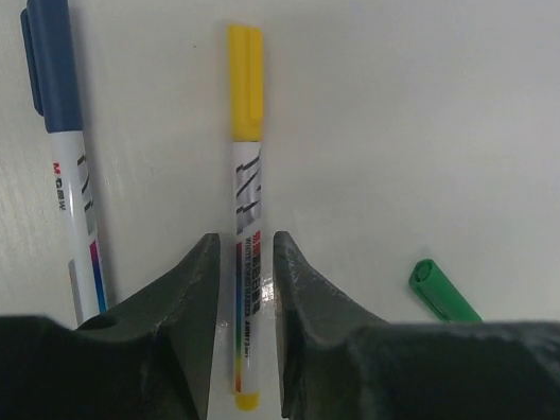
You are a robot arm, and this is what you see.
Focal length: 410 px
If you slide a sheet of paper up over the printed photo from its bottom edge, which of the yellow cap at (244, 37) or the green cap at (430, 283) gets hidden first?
the green cap
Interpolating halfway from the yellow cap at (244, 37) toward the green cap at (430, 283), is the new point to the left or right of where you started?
right
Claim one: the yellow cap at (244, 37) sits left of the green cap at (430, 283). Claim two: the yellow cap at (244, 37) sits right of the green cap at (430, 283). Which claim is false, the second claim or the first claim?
the second claim
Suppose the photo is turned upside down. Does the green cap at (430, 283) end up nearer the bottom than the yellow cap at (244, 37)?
no
